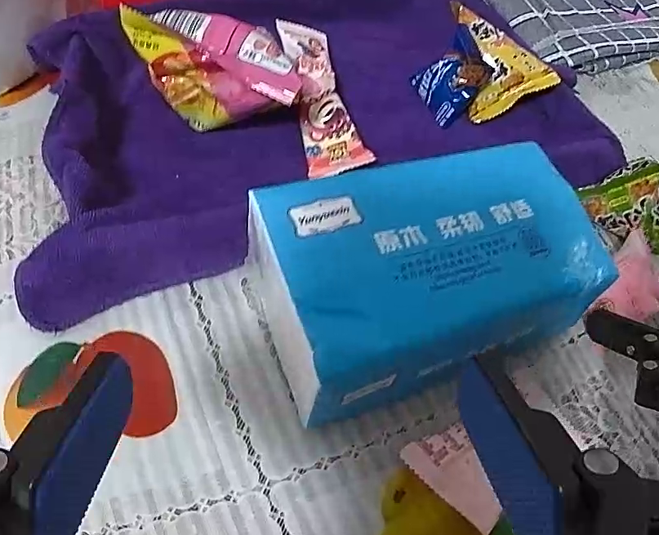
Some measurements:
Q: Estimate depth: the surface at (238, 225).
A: I'd estimate 0.221 meters.
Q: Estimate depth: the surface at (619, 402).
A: I'd estimate 0.230 meters.
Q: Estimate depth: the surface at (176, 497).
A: I'd estimate 0.183 meters.
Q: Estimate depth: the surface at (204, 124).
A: I'd estimate 0.276 meters.
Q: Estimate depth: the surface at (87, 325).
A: I'd estimate 0.215 meters.
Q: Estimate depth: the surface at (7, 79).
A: I'd estimate 0.281 meters.
